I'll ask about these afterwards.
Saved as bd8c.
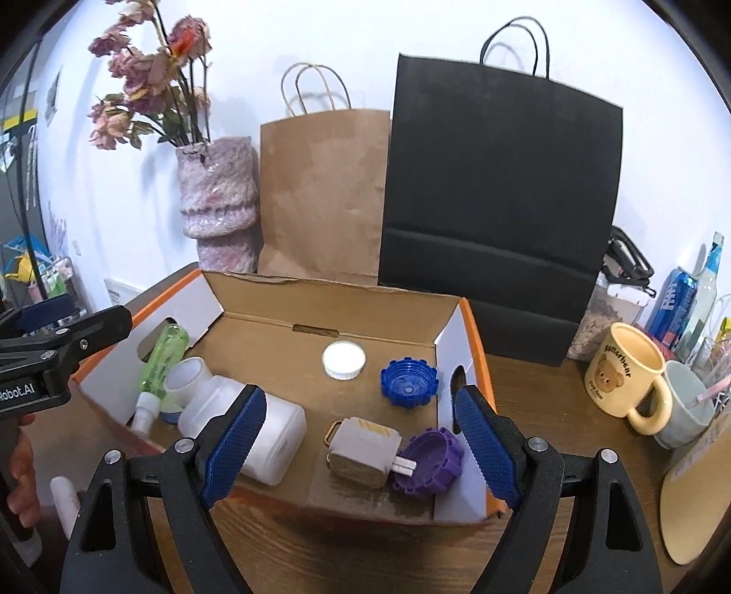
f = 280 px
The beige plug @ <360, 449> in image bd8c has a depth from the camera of 162 millimetres.
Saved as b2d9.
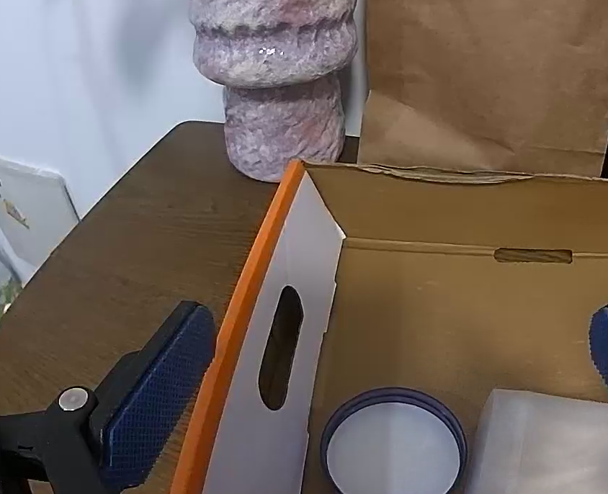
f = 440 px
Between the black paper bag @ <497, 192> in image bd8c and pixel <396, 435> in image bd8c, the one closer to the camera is pixel <396, 435> in image bd8c.
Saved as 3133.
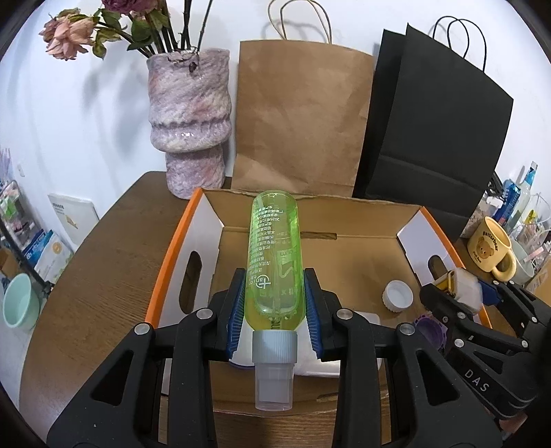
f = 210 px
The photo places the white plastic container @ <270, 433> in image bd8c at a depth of 168 millimetres.
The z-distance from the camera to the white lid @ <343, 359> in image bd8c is 270 millimetres.
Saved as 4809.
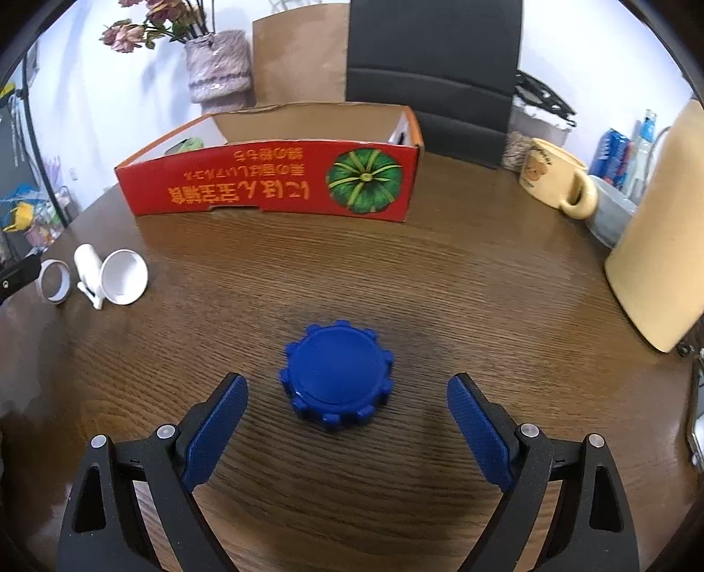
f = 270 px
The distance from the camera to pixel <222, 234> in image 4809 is 209 millimetres.
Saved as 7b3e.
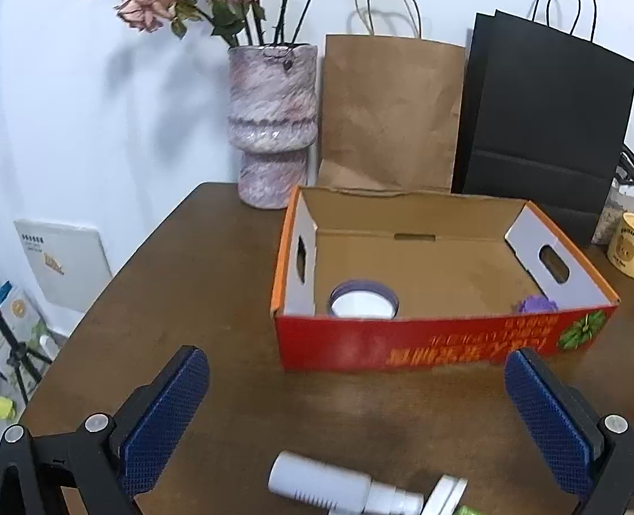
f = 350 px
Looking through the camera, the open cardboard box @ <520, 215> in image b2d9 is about 257 millimetres away.
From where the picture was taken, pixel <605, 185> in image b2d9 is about 226 millimetres away.
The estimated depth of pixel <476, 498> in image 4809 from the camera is 89 millimetres.
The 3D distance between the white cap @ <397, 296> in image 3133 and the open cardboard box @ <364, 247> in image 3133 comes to 95 millimetres.
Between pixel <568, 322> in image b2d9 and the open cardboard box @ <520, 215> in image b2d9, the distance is 76 millimetres.
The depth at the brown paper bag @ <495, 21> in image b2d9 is 254 millimetres.
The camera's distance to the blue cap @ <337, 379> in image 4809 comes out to 113 millimetres.
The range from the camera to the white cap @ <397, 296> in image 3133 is 206 millimetres.
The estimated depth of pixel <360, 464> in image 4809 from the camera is 103 millimetres.
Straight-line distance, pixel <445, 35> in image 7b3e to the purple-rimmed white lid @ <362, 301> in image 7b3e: 407 millimetres.
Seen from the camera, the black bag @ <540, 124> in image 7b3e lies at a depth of 375 millimetres.
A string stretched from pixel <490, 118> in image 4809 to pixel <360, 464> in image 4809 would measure 429 millimetres.
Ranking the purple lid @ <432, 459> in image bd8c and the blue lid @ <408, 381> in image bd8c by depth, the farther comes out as the blue lid.
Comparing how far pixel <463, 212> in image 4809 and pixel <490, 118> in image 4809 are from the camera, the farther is pixel <490, 118> in image 4809.
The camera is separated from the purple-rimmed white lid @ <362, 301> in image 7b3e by 346 millimetres.
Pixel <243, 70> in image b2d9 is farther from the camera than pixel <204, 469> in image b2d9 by 143 millimetres.
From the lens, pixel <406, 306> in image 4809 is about 161 millimetres away.
